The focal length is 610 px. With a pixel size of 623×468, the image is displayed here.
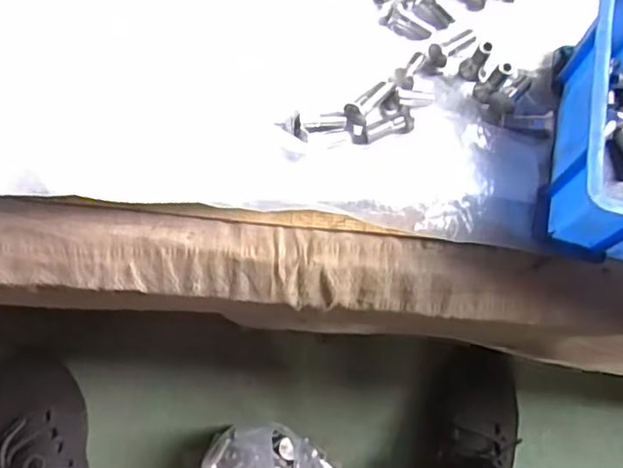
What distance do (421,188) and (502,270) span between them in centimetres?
8.2

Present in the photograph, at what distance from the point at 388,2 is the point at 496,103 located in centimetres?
11.2

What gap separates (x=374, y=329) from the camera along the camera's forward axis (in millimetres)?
607

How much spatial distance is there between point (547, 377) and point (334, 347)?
9.27 inches

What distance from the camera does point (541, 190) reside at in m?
0.407

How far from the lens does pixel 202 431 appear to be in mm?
652

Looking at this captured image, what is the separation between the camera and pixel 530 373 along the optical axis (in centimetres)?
68.4

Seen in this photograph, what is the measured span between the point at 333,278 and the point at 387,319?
8.10 inches

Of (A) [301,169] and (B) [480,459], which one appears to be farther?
(B) [480,459]

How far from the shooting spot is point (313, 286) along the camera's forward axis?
0.409 m

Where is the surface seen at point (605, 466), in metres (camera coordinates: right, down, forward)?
(0.312, 0.246, 0.672)

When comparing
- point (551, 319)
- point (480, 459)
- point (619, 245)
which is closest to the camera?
point (619, 245)

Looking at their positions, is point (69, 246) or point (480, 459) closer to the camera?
point (69, 246)

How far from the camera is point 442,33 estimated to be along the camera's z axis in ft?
1.474

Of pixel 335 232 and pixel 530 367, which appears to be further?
pixel 530 367

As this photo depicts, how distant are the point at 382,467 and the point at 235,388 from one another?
176mm

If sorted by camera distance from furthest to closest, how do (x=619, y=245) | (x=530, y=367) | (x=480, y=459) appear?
(x=530, y=367) → (x=480, y=459) → (x=619, y=245)

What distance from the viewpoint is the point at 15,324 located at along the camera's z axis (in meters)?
0.672

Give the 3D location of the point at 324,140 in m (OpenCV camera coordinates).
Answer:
(0.009, -0.062, 0.399)

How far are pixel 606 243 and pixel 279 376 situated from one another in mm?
397

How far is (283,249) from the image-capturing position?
398mm

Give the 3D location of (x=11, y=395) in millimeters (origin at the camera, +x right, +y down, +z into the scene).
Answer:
(-301, 162, 610)

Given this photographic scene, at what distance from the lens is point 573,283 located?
416mm
